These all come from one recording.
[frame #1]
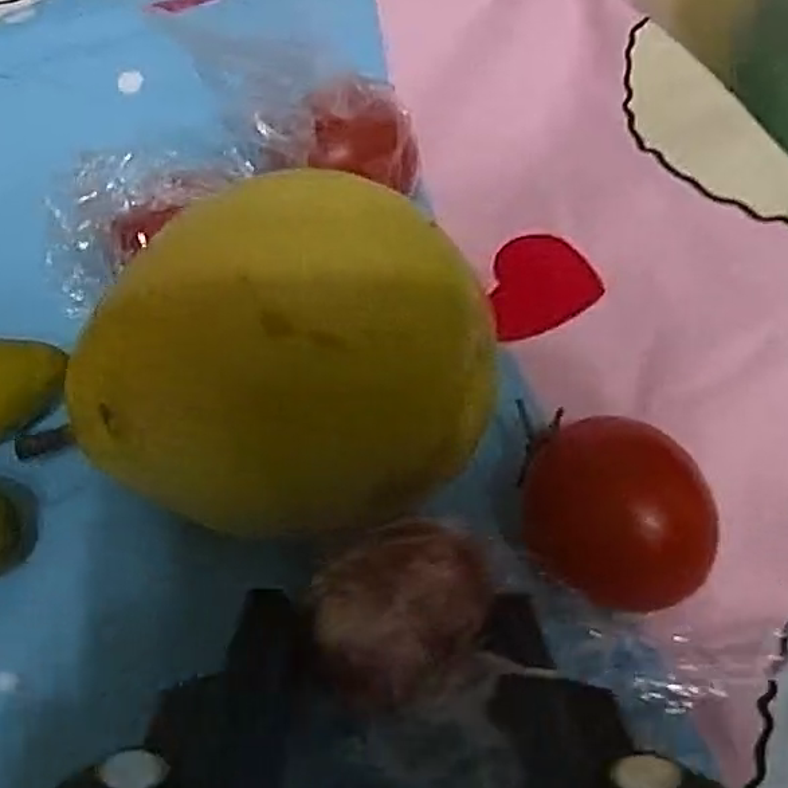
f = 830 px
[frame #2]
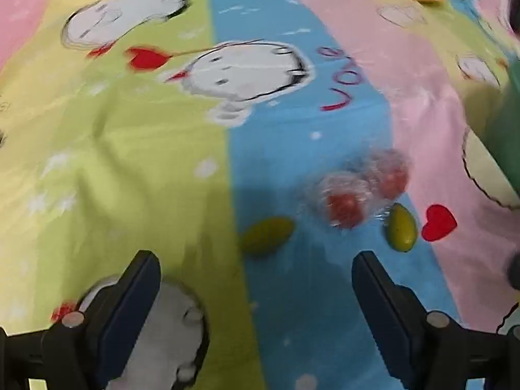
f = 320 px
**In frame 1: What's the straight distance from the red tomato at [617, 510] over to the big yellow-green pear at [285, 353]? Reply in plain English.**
The distance of the red tomato at [617, 510] from the big yellow-green pear at [285, 353] is about 5.5 cm.

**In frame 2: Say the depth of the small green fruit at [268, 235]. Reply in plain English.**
From the look of it, the small green fruit at [268, 235] is 17.3 cm from the camera.

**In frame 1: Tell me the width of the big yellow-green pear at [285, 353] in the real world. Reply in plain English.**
The span of the big yellow-green pear at [285, 353] from edge to edge is 5.3 cm.

